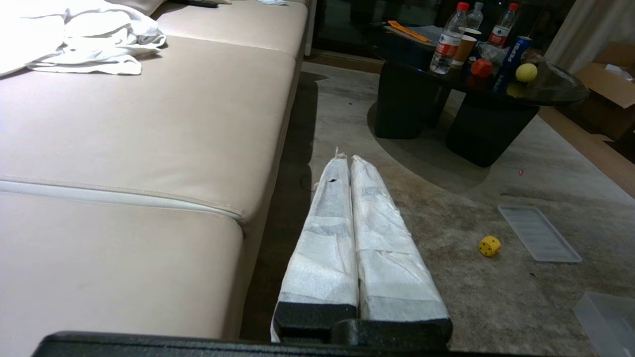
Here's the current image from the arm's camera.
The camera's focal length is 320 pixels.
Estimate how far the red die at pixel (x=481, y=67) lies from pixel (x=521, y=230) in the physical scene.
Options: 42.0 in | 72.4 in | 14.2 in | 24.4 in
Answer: 24.4 in
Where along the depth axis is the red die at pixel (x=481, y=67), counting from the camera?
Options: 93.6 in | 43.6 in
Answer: 43.6 in
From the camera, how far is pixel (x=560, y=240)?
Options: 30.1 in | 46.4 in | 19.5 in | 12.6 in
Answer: 46.4 in
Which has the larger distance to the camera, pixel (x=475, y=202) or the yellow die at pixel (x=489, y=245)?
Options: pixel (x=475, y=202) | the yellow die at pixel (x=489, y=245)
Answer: pixel (x=475, y=202)
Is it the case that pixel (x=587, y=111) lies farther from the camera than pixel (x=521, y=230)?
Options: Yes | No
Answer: Yes
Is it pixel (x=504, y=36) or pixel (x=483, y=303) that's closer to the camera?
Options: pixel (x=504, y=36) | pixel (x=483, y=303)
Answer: pixel (x=483, y=303)
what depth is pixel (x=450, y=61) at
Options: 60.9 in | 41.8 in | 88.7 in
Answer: 41.8 in
